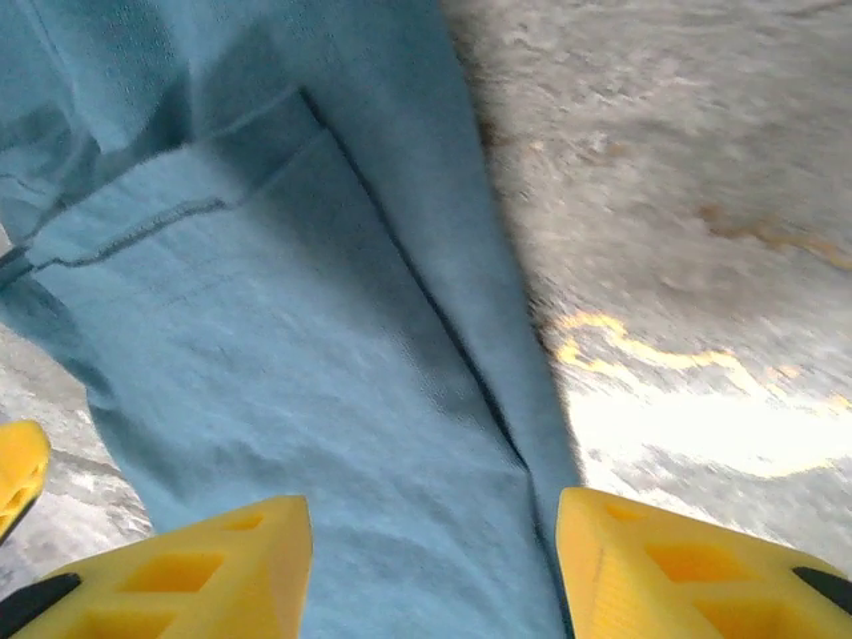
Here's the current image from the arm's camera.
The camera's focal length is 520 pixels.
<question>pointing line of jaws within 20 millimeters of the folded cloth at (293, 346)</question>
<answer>No</answer>
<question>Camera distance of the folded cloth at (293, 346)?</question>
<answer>143 millimeters.</answer>
